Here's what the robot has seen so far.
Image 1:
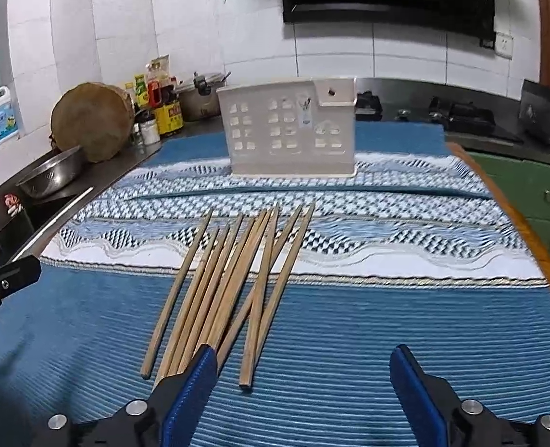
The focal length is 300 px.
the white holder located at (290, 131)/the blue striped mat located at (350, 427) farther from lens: the white holder
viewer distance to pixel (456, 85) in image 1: 105 centimetres
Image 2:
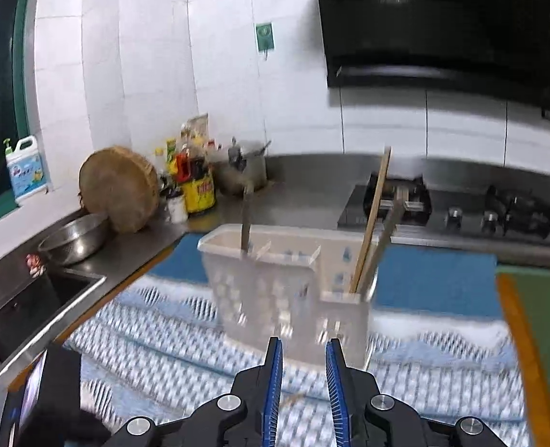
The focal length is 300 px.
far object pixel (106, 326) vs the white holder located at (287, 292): pixel (106, 326)
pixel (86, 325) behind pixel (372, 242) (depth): 15 centimetres
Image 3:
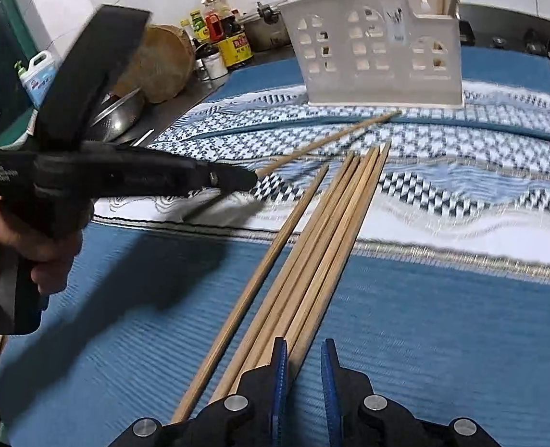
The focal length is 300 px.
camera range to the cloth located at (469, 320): 12 centimetres
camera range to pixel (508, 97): 26 centimetres
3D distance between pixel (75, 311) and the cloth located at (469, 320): 33 centimetres
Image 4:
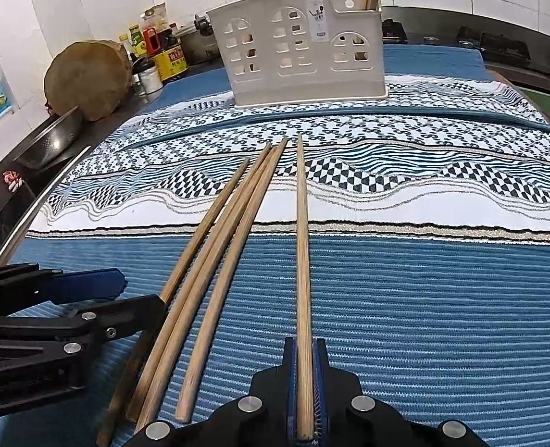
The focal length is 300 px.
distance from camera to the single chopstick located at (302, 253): 16 centimetres
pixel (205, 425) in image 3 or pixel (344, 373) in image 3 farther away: pixel (344, 373) in image 3
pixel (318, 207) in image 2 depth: 91 centimetres
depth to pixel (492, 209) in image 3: 16 centimetres
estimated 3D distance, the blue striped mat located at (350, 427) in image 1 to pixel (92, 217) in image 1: 47 centimetres
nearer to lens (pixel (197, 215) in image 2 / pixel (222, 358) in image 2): pixel (222, 358) in image 2
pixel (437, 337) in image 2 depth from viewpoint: 32 centimetres
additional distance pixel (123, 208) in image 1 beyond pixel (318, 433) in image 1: 29 centimetres
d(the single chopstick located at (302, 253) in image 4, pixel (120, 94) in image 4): 92 centimetres
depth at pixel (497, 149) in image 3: 20 centimetres
